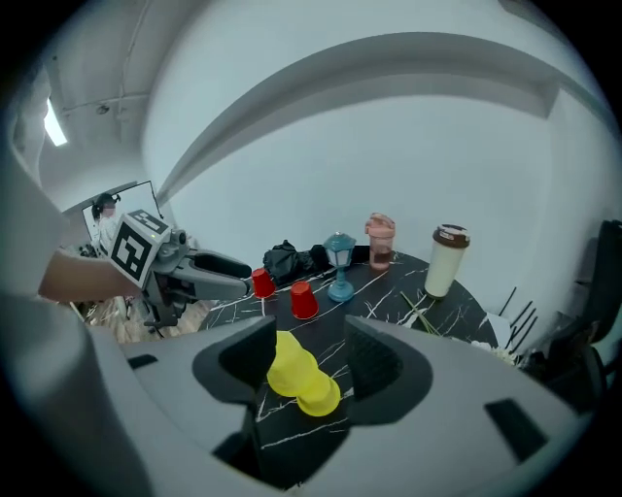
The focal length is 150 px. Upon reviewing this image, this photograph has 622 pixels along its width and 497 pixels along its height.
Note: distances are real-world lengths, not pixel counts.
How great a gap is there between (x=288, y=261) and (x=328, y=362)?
347 mm

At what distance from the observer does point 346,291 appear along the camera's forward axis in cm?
38.8

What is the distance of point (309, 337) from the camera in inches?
11.83

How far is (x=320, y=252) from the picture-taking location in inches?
21.03

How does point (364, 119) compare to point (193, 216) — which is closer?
point (364, 119)

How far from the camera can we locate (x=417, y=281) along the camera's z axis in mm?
393

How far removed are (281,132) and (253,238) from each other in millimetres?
722

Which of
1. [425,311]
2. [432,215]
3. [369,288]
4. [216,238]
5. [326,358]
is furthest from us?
[216,238]

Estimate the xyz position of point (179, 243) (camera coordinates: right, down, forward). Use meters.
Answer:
(-0.189, -0.003, 0.171)

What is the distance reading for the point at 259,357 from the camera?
81 millimetres

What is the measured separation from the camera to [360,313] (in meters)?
0.339

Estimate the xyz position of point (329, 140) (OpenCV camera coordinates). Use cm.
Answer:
(8.4, -43.6, 52.6)

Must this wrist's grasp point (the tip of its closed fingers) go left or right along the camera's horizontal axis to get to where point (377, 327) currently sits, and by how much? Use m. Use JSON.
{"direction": "right", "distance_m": 0.051}

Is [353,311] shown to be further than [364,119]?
No

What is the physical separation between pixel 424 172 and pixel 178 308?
2.453ft

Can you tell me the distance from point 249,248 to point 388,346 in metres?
1.181

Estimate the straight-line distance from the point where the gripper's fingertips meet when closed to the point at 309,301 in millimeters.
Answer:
255

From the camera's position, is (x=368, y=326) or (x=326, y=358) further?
(x=326, y=358)

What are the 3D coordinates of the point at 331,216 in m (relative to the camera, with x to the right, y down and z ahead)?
(0.105, -0.134, 0.677)

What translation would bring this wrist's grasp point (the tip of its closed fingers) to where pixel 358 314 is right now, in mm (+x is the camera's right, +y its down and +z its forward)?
(129, 120, 231)

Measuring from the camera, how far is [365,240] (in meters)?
0.644

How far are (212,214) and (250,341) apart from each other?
1475mm

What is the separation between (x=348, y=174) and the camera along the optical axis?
1.829ft

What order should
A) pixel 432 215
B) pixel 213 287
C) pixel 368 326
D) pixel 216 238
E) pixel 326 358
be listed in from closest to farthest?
pixel 368 326, pixel 213 287, pixel 326 358, pixel 432 215, pixel 216 238

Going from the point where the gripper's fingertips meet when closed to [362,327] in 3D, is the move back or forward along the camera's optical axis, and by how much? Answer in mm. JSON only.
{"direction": "back", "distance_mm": 20}

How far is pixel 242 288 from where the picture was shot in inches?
7.01

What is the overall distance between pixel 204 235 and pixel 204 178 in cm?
71.4
